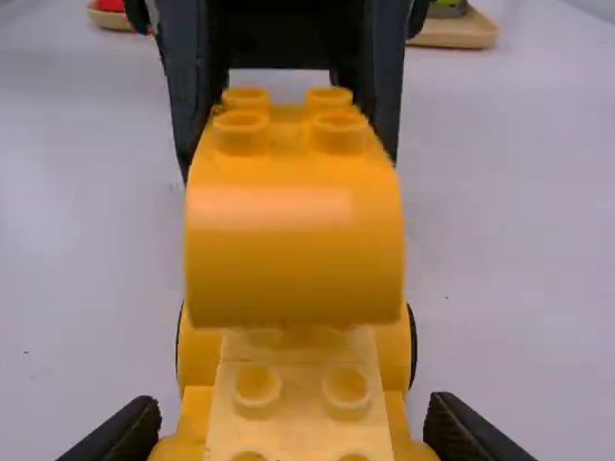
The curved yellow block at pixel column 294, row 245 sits 2 in from the gripper's fingertips.
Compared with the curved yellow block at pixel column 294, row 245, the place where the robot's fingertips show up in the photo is lower.
